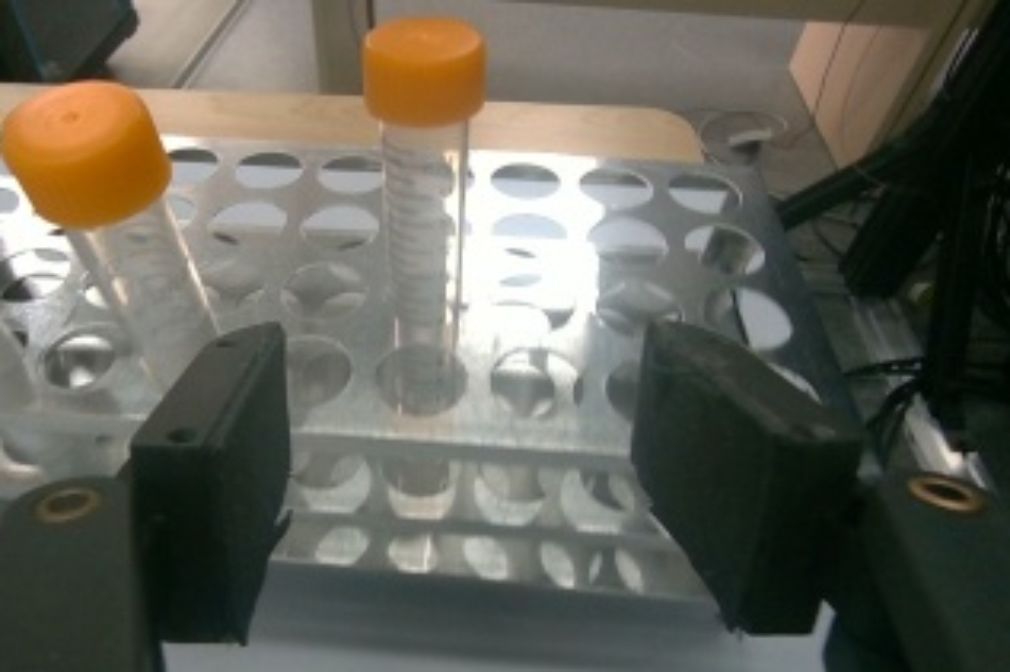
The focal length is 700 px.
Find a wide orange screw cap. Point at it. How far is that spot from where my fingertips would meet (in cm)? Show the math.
Where the fingertips would meet: at (468, 422), depth ≈ 11.2 cm
Wide orange screw cap: at (84, 151), depth ≈ 9.2 cm
Forward = object depth − fingertip depth = 9.2 − 11.2 = -2.0 cm
Right of the fingertips ≈ -5.3 cm
Down from the fingertips ≈ -3.7 cm
Total distance = √(forward² + right² + down²) = √((-2.0)² + (-5.3)² + (-3.7)²) = 6.8 cm
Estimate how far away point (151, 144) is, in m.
0.10
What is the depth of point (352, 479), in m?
0.15
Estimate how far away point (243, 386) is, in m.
0.09
